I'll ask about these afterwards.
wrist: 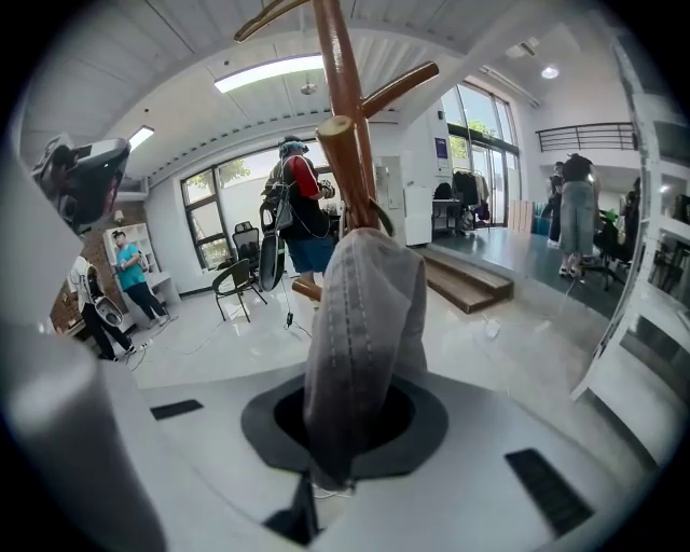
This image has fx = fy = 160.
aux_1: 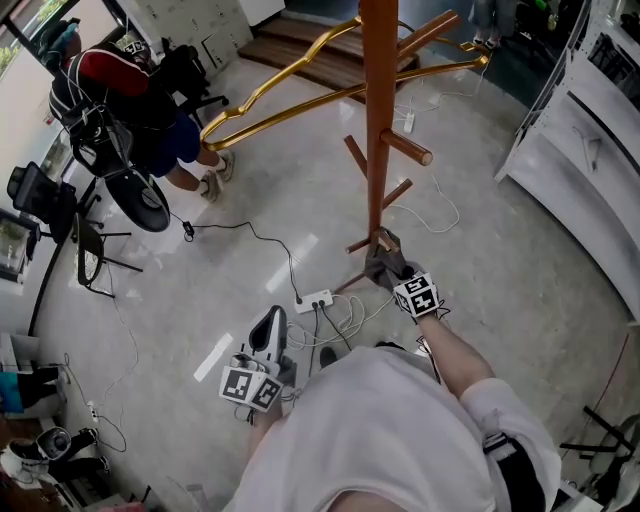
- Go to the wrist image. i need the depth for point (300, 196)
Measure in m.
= 1.08
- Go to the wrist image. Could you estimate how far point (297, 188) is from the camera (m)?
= 1.05
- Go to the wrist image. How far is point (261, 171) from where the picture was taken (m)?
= 2.66
